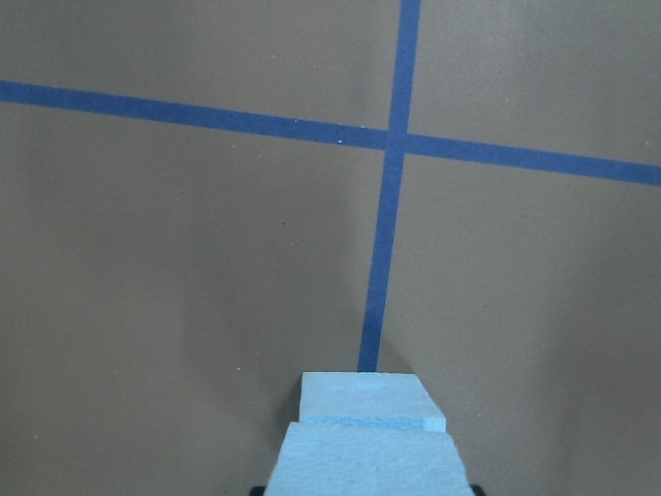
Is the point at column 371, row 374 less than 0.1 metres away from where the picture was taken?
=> Nope
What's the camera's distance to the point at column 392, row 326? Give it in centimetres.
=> The point at column 392, row 326 sits about 25.1 centimetres away.
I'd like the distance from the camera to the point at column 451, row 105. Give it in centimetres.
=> It's 24.5 centimetres away.
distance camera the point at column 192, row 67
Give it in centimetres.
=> That's 23.9 centimetres.
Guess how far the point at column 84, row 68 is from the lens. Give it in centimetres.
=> 23.7 centimetres, roughly.
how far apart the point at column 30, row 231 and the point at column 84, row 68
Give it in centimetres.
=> Roughly 8.6 centimetres in a straight line.
